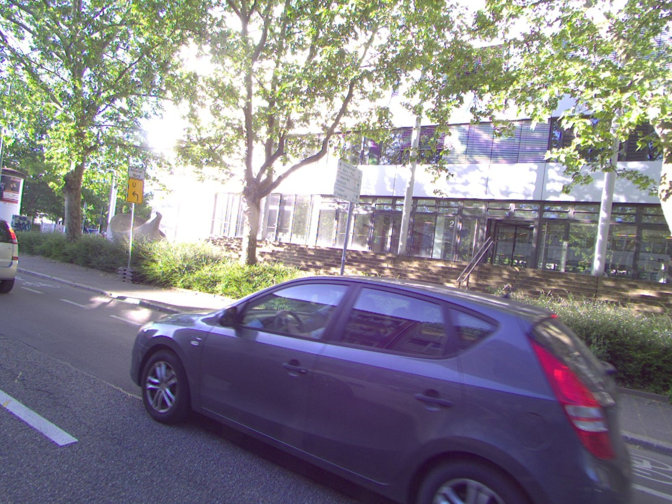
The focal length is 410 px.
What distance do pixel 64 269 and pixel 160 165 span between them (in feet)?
23.2

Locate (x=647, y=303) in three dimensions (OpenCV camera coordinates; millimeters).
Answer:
(9410, 1498, 12443)

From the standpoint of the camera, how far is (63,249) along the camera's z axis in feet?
54.0

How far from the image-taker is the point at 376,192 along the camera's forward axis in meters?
23.7

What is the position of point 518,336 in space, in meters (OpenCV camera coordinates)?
(1.00, 0.44, 2.25)

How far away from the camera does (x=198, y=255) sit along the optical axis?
1357 cm

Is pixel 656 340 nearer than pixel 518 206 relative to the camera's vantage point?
Yes

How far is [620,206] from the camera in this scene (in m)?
17.8

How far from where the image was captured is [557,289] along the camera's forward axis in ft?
45.1

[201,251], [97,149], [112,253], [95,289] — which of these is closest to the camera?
[95,289]

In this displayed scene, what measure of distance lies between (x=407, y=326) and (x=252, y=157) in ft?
30.9

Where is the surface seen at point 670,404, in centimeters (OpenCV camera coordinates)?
(502, 220, 615)

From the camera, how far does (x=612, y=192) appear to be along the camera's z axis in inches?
570

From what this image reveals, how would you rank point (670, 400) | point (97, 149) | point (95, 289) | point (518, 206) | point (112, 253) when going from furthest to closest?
point (518, 206) → point (97, 149) → point (112, 253) → point (95, 289) → point (670, 400)

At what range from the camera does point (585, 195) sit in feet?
59.9

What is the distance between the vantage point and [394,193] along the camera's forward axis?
2309cm

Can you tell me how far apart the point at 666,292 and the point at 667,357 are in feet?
28.1

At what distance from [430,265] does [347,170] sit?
9.23 meters

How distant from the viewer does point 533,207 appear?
23767 millimetres

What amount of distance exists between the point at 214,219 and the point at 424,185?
53.7 ft

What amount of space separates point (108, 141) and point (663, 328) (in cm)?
2006

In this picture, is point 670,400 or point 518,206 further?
point 518,206

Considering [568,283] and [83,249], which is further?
[83,249]
